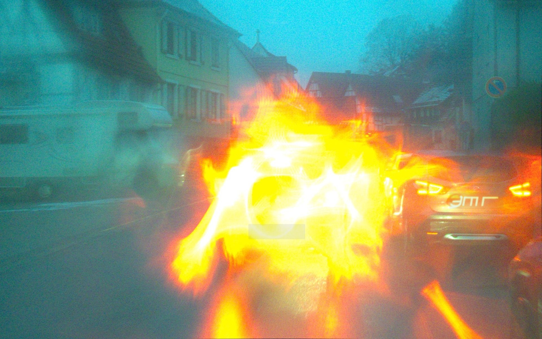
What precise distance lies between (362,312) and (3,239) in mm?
8119

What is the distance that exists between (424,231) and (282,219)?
2347mm

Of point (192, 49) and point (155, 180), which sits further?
point (192, 49)

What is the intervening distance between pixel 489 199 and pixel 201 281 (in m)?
4.20

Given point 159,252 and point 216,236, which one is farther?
point 159,252

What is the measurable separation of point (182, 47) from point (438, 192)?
33.0 meters

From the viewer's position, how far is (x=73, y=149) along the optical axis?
2944 cm

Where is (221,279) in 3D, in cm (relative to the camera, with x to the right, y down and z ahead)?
(-58, 135, 1163)

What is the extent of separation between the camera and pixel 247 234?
11.8 metres

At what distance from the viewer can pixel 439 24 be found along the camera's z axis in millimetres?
27169

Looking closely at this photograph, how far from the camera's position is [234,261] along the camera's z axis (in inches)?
465

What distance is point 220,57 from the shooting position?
49322mm

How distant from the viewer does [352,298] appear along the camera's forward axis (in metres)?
10.2

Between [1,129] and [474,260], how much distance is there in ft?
66.2

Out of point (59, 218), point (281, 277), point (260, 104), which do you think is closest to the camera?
point (281, 277)

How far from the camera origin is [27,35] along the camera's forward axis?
35.8 metres

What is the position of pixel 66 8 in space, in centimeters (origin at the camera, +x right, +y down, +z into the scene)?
(-767, -591, 3659)

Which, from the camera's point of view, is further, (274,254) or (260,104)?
(260,104)

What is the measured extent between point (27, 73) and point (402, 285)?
89.9 ft

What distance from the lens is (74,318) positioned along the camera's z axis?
8.73 metres

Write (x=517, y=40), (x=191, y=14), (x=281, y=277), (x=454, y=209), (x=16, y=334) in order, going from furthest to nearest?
(x=191, y=14), (x=517, y=40), (x=454, y=209), (x=281, y=277), (x=16, y=334)

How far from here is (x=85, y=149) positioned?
2940 centimetres

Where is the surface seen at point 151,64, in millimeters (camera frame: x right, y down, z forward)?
(-5066, -4328, 41522)
